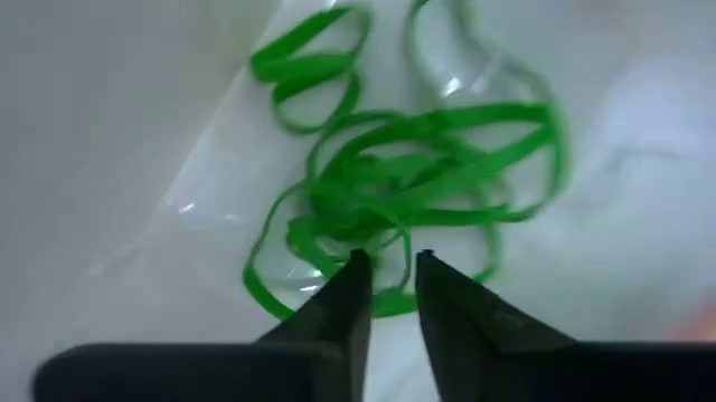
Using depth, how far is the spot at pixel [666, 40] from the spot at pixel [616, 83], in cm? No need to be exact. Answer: Approximately 2 cm.
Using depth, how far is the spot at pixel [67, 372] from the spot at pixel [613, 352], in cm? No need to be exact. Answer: Approximately 5 cm.
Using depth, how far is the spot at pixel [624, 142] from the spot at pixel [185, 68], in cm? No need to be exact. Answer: Approximately 16 cm.
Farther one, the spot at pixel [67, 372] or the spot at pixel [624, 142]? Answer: That's the spot at pixel [624, 142].
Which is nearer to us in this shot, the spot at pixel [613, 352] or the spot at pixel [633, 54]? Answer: It looks like the spot at pixel [613, 352] is nearer.
